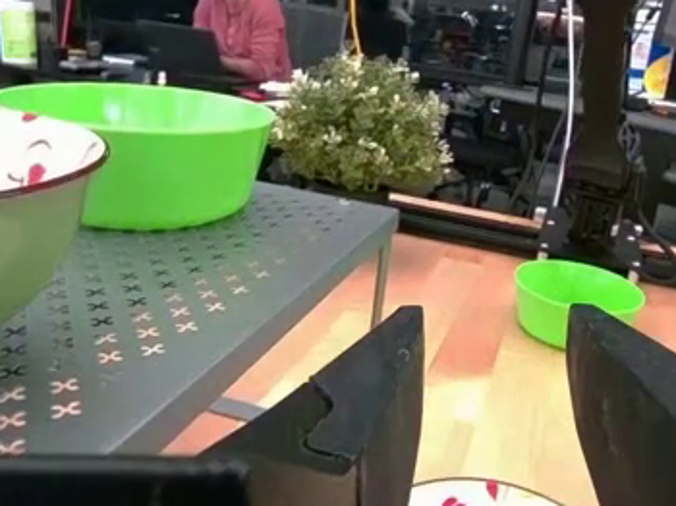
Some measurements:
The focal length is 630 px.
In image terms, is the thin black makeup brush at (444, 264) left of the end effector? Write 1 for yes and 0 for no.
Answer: not visible
Point to a green bowl.
Answer: (155, 147)
